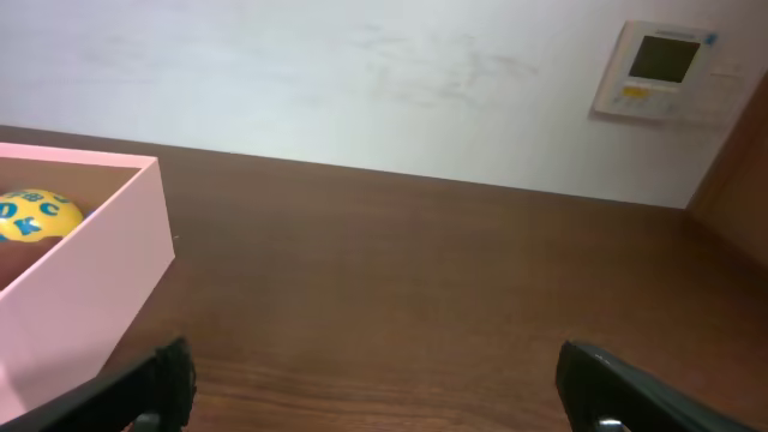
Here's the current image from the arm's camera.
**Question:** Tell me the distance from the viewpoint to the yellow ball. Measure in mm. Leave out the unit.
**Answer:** 289

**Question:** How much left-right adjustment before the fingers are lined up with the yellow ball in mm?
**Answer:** left 255

